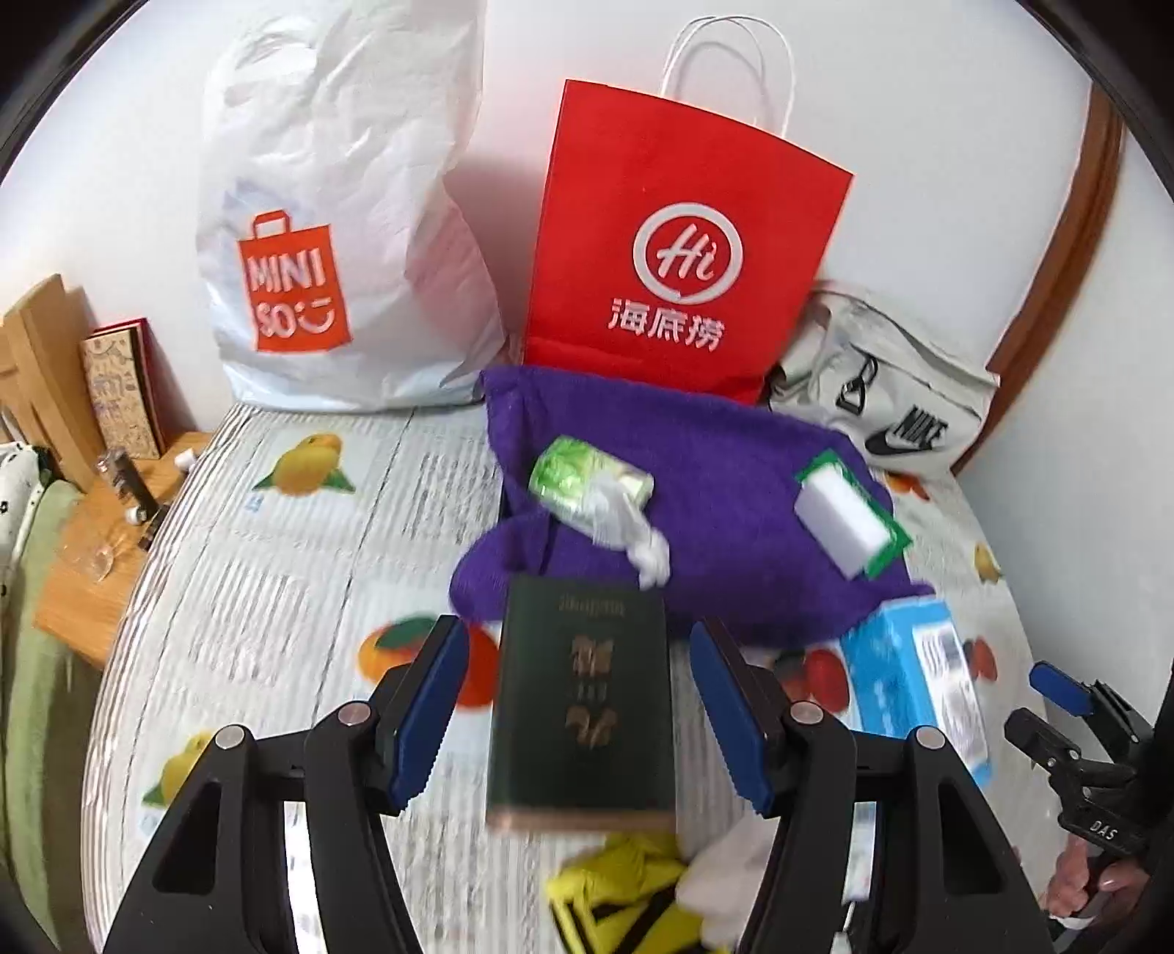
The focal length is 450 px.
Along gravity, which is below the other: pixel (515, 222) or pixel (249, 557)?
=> pixel (249, 557)
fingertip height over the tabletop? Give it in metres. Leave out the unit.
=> 0.125
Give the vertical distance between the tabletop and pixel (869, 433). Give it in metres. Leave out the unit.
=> 0.049
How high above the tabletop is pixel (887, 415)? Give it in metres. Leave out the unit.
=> 0.077
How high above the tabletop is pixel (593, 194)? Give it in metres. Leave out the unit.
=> 0.184
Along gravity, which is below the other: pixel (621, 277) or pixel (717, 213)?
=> pixel (621, 277)
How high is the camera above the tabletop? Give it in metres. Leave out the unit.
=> 0.246
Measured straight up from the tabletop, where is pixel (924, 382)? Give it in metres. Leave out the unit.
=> 0.123
